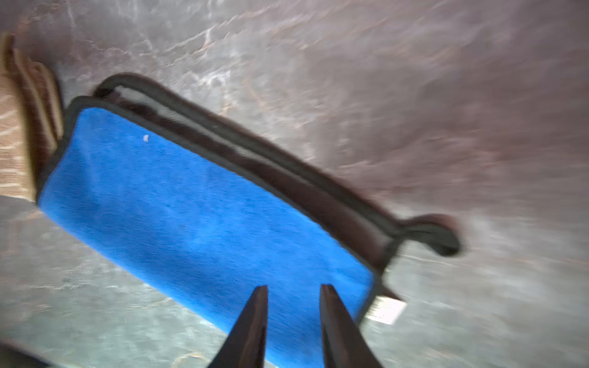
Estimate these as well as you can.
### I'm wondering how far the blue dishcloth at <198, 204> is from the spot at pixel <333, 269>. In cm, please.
11.9 cm or so.

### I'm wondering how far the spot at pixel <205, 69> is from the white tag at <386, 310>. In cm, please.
22.8 cm or so.

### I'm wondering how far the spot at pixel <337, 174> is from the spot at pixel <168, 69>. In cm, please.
16.0 cm or so.

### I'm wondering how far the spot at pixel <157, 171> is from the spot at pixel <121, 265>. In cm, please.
8.8 cm or so.

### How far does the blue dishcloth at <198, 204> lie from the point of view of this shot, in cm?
Around 17.0 cm.

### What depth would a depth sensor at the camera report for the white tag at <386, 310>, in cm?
Its depth is about 16.3 cm.

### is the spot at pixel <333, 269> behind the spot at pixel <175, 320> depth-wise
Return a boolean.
false

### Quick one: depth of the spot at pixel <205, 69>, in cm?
16.4 cm from the camera.

